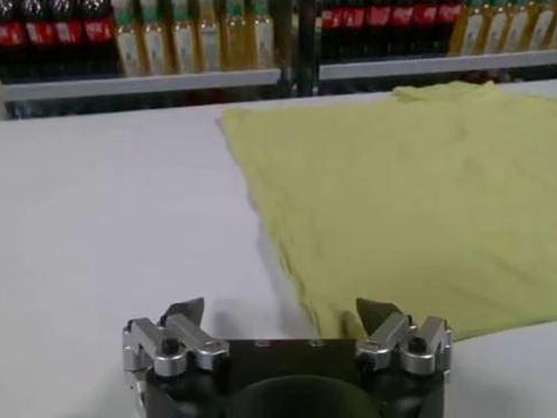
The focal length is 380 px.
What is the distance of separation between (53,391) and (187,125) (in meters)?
0.383

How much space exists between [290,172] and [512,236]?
0.209 metres

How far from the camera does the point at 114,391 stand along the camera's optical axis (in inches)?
7.73

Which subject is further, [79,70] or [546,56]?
[546,56]

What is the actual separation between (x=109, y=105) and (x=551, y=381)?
1317 millimetres

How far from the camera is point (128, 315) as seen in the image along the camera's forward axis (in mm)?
240

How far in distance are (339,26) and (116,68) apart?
630 millimetres

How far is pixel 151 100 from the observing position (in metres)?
1.234

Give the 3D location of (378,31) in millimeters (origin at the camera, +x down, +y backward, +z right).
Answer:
(-509, -1094, 285)

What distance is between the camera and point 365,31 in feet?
3.567

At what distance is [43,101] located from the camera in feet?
3.822

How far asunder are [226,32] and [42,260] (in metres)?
0.898

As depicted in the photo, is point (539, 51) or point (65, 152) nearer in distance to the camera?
point (65, 152)

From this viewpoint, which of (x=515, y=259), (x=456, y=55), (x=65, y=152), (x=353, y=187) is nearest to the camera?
(x=515, y=259)

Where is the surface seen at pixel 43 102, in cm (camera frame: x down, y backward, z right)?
(-34.2, -116.5, -75.8)

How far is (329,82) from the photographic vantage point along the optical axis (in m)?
1.308

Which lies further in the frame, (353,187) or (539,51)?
(539,51)

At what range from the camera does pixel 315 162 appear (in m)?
0.422

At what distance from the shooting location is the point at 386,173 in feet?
1.321

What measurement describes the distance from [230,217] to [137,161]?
15.9 cm

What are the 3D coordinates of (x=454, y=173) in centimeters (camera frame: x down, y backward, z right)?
(-3.8, -40.7, 18.6)

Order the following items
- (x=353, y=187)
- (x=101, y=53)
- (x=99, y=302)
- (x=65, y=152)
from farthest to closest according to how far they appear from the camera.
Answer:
(x=101, y=53) > (x=65, y=152) > (x=353, y=187) > (x=99, y=302)

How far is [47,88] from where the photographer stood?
95.5 cm
